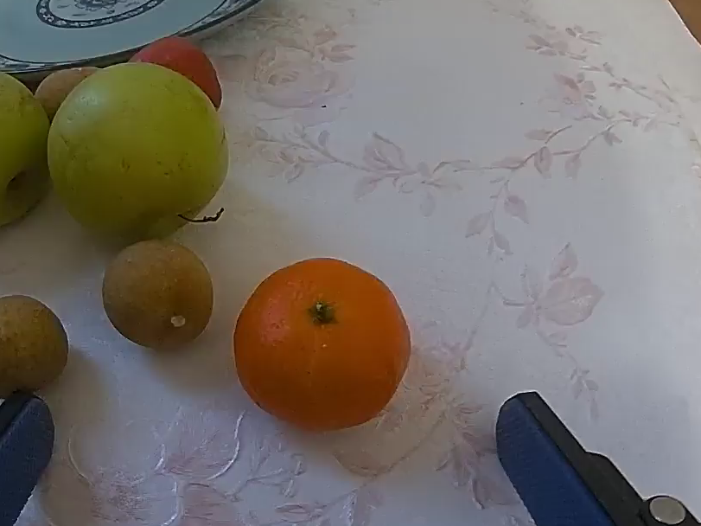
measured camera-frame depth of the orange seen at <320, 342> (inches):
4
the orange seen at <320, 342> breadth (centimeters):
3
